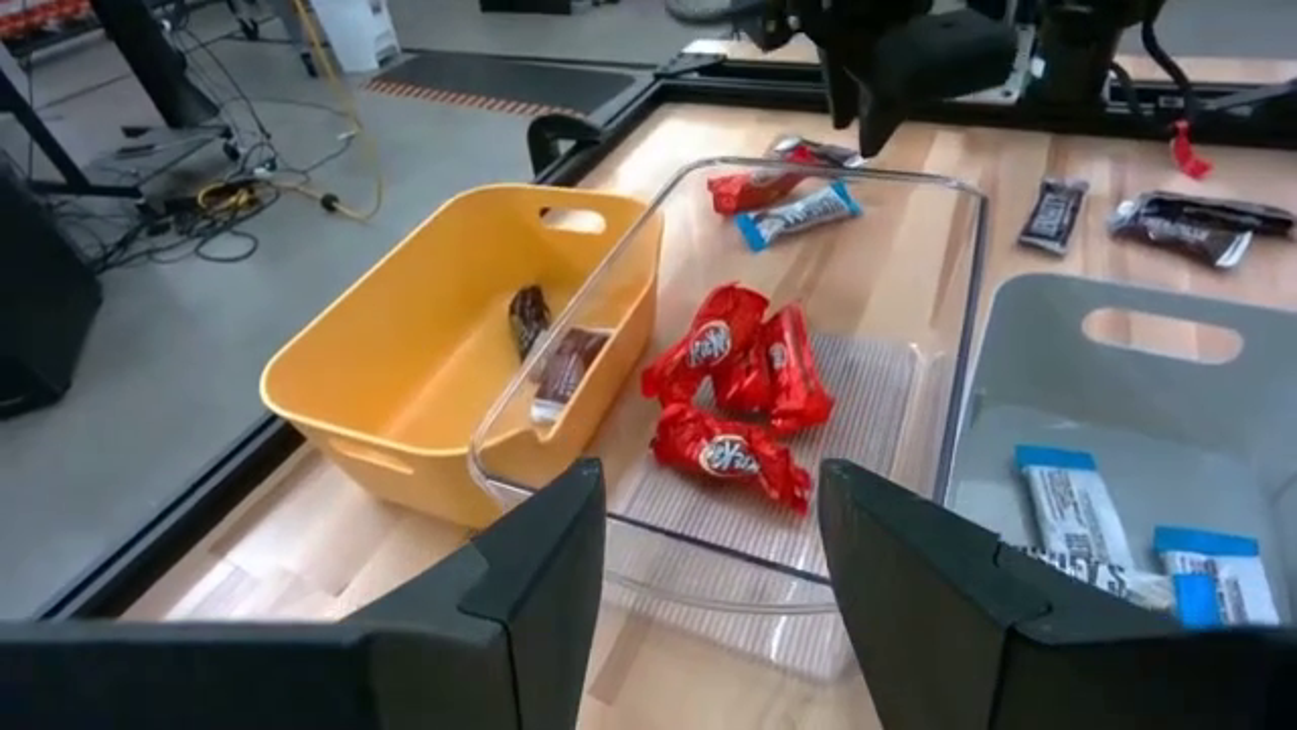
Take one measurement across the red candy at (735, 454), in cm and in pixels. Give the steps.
Actual size ≈ 2.8 cm
Endpoints: (727, 479), (747, 424)
Size in the image = √((747 - 727)² + (479 - 424)²) = 59 px
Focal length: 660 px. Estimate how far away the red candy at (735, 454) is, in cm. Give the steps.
Depth = focal length · actual size / size in the image = 660 · 2.8 / 59 = 31.3 cm
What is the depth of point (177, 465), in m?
1.626
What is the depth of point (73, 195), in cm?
266.1
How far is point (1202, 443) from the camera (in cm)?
30.1
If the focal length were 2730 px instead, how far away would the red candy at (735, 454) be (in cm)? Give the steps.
Depth = focal length · actual size / size in the image = 2730 · 2.8 / 59 = 129.6 cm
